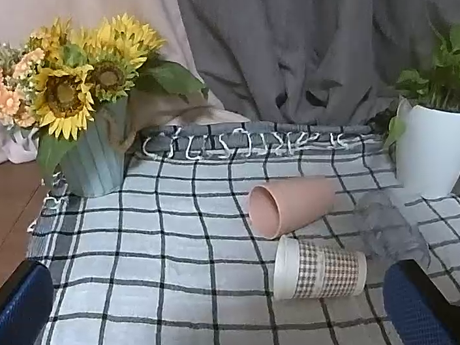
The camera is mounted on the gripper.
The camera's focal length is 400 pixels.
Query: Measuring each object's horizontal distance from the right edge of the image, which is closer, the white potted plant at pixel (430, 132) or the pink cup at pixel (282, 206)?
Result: the white potted plant
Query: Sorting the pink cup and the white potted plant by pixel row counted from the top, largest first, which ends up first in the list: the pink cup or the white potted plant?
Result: the pink cup
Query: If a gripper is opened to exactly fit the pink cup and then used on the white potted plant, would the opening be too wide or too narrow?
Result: too narrow
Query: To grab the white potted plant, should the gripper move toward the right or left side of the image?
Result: right
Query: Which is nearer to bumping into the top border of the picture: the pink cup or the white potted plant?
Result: the white potted plant
